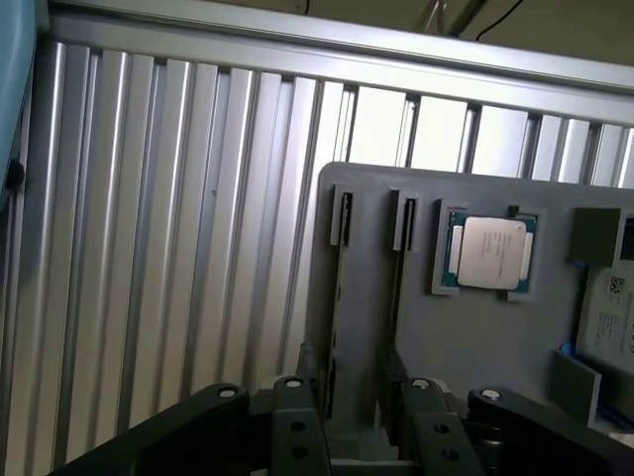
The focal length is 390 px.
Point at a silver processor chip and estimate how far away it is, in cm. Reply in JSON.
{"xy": [491, 250], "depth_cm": 23.1}
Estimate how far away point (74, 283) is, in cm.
25.4
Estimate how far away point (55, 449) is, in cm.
26.1
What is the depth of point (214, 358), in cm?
25.7
